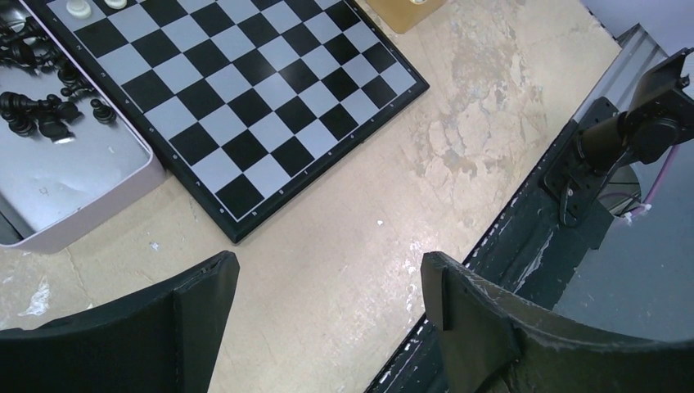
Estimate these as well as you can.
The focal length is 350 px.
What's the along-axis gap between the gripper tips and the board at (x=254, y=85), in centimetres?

23.6cm

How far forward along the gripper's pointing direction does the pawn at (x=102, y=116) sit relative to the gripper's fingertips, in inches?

7.1in

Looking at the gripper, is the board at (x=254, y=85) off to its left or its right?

left

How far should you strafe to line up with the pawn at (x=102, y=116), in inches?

8.4in to the left

